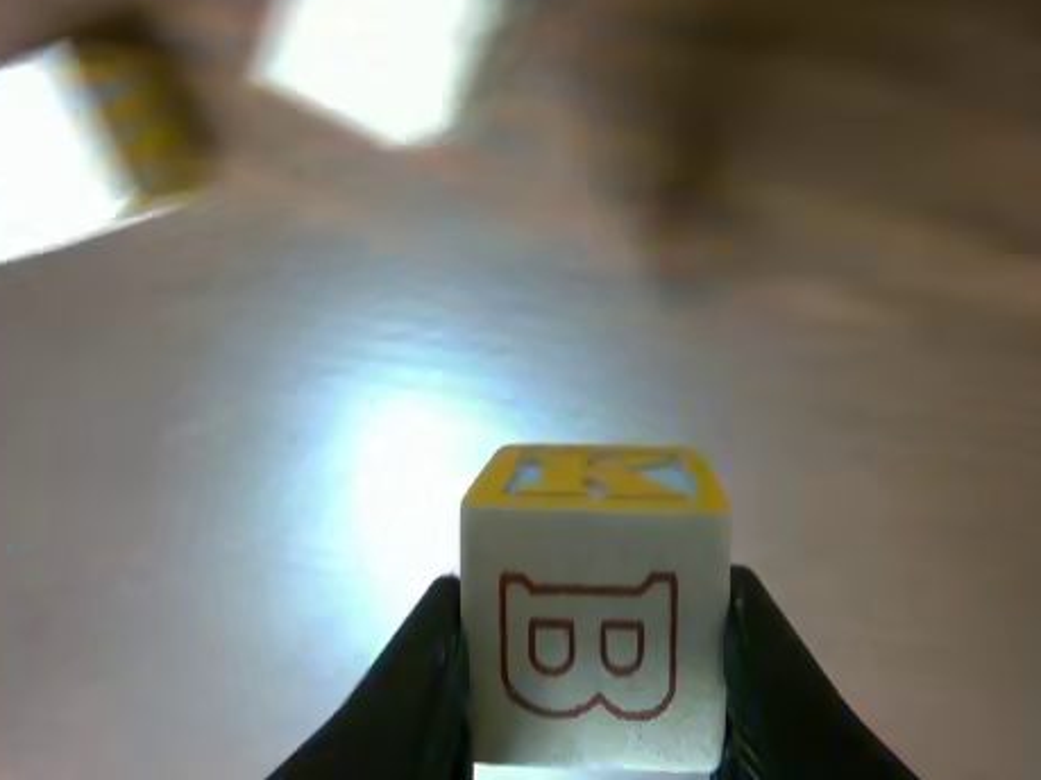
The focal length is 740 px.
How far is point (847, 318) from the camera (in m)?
0.165
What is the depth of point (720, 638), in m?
0.077
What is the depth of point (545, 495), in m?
0.080
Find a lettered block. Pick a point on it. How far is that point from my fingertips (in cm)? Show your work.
Where the fingertips would meet: at (579, 639), depth ~ 9.5 cm
Lettered block: at (593, 642), depth ~ 7.7 cm
Ahead = object depth - fingertip depth = 7.7 - 9.5 = -1.8 cm
Right of the fingertips ~ 0.2 cm
Down from the fingertips ~ -0.6 cm
Total distance = sqrt(ahead**2 + right**2 + down**2) = sqrt((-1.8)**2 + 0.2**2 + (-0.6)**2) = 1.9 cm
